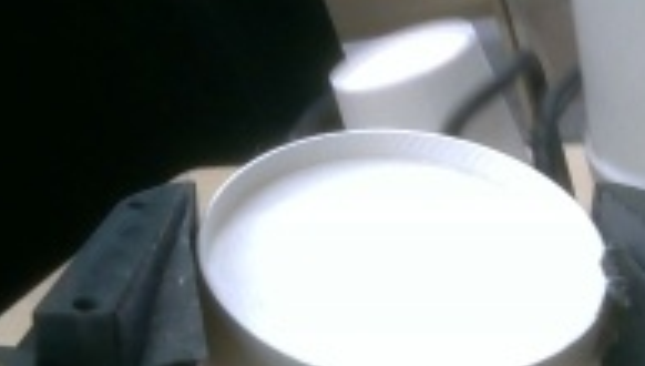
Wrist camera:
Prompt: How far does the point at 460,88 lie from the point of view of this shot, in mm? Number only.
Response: 237

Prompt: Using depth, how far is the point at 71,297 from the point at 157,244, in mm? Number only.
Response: 15

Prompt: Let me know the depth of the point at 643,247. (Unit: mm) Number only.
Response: 87

